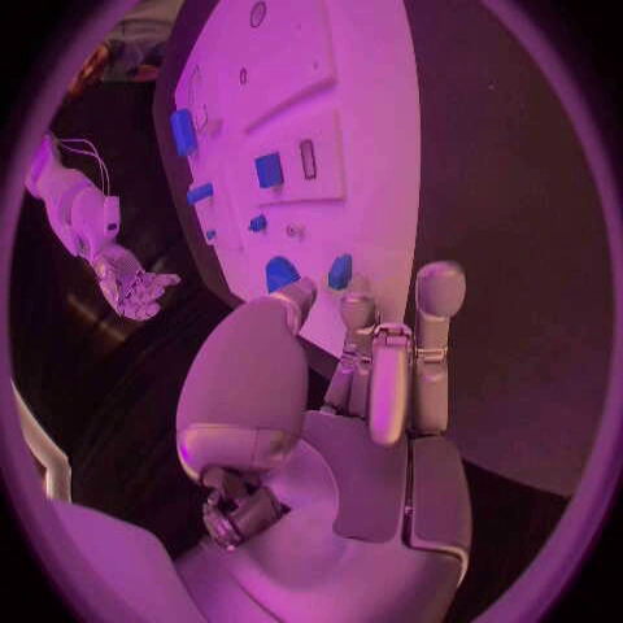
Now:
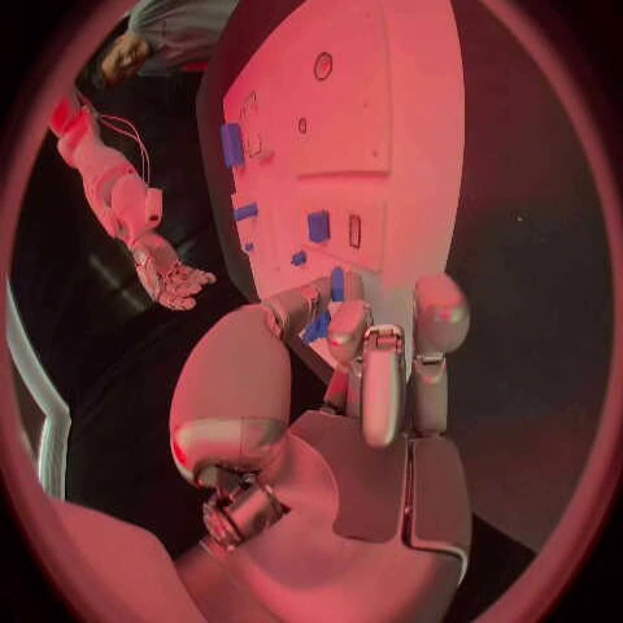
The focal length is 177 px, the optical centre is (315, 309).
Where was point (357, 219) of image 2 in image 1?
[308, 144]
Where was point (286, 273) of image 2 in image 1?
[251, 250]
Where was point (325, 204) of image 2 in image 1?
[274, 145]
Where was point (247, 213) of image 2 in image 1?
[202, 194]
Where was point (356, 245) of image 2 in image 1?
[312, 176]
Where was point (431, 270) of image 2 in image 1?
[404, 172]
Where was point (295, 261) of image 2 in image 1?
[253, 226]
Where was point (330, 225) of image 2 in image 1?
[282, 166]
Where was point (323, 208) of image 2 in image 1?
[273, 150]
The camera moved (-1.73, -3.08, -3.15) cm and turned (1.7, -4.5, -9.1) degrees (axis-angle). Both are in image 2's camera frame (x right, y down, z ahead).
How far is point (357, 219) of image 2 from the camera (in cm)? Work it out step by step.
Match in image 1: (308, 144)
Lens distortion: too large to triangulate
Depth ≈ 14.3 cm
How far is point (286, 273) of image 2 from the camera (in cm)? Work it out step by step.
Match in image 1: (251, 250)
Lens distortion: too large to triangulate
Depth ≈ 28.4 cm
